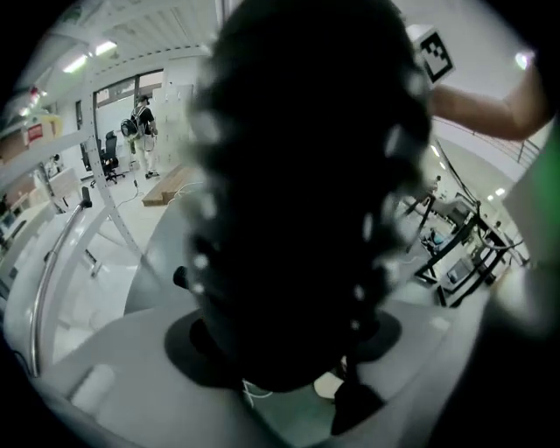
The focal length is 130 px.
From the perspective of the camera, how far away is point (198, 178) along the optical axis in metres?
1.54

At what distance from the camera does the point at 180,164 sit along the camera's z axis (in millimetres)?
2349

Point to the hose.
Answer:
(306, 193)

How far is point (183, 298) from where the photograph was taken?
0.49 metres

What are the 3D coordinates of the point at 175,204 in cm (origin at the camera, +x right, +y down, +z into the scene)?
(-98.3, -16.9, 99.7)

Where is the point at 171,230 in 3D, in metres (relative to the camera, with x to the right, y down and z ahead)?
(-0.797, 0.055, 0.776)

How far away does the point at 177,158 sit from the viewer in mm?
2377

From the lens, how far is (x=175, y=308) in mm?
442

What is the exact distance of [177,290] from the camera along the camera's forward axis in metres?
0.51

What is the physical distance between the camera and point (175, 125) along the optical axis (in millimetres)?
1960

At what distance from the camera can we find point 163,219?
0.83m
